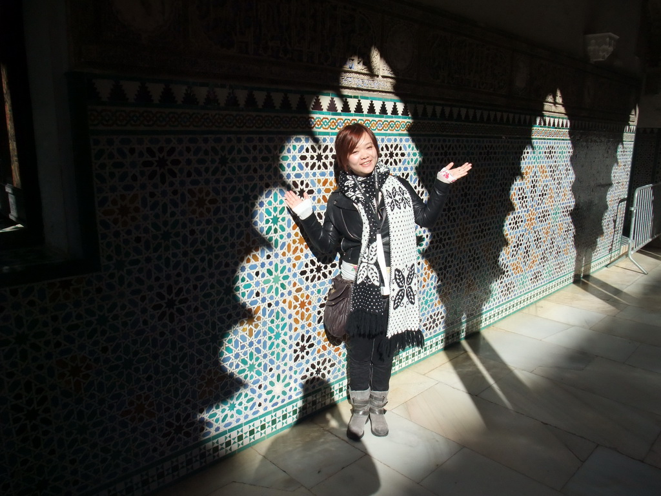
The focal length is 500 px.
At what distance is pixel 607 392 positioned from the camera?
284 centimetres

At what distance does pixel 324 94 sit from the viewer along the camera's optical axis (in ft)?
7.54

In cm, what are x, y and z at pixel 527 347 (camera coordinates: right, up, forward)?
(135, -68, 346)

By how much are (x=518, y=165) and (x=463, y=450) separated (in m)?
2.32

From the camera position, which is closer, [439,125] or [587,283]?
[439,125]

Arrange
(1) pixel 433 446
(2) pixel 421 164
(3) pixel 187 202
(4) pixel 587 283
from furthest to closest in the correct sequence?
(4) pixel 587 283
(2) pixel 421 164
(1) pixel 433 446
(3) pixel 187 202

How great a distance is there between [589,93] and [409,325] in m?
3.58

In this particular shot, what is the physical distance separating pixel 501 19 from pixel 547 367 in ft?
7.57

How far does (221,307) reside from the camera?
2062 mm

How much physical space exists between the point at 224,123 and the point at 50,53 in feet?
1.98

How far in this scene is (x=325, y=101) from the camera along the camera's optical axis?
2.31 meters

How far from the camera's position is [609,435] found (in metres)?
2.41

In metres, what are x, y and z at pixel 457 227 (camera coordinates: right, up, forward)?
(0.84, 0.13, 3.30)

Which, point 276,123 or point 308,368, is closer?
point 276,123

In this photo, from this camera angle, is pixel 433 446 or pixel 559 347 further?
pixel 559 347

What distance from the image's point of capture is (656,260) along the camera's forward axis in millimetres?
6113

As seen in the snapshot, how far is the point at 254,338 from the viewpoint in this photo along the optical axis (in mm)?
2211

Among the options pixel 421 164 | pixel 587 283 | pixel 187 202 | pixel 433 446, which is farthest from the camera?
pixel 587 283

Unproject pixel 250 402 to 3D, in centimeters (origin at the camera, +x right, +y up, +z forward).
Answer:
(-36, -69, 225)

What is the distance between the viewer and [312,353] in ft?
8.20

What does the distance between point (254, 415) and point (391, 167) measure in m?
1.44

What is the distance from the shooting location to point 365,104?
2502mm

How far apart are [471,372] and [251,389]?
1.48 metres
